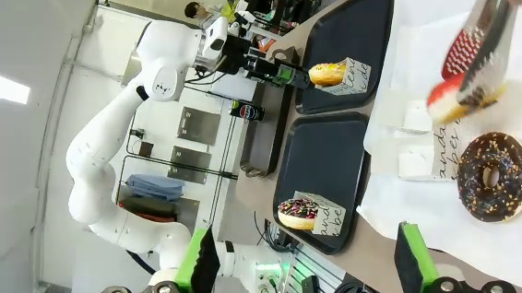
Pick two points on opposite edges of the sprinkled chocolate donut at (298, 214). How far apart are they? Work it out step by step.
True size ≈ 5.0 cm
Edge pixels: (297, 229), (298, 199)
Size in the image = √((298 - 297)² + (229 - 199)²) = 30 px
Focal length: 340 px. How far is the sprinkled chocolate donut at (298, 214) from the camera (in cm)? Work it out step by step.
Distance from the camera = focal length × true size / size in the image = 340 × 5.0 / 30 = 56.7 cm
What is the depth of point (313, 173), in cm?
67.5
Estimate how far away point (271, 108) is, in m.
0.939
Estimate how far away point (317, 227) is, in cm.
54.0
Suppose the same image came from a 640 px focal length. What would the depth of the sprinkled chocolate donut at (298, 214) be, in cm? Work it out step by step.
Distance from the camera = focal length × true size / size in the image = 640 × 5.0 / 30 = 106.7 cm
